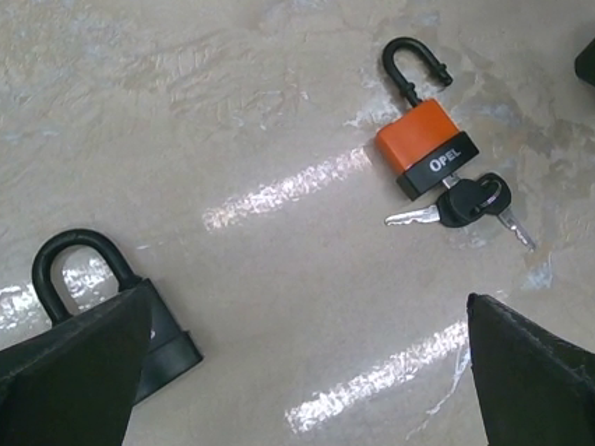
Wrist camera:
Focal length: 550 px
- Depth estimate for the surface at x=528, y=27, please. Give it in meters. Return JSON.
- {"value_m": 0.333}
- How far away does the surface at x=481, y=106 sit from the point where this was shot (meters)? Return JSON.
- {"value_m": 0.321}
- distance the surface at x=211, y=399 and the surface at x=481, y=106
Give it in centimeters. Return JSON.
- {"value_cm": 22.5}
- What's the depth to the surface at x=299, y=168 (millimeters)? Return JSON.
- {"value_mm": 300}
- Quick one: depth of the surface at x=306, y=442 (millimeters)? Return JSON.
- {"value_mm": 284}
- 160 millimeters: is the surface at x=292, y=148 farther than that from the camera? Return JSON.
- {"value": true}
